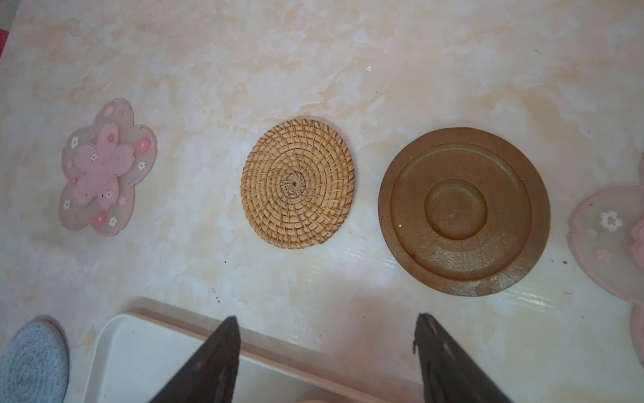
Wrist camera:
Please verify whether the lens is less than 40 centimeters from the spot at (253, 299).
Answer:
yes
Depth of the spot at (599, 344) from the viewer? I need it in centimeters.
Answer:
15.8 centimeters
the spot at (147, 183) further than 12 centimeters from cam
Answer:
yes
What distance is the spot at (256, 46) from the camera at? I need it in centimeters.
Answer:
26.5 centimeters
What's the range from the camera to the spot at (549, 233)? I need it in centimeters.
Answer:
16.4 centimeters
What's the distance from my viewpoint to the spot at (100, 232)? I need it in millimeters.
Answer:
292 millimeters
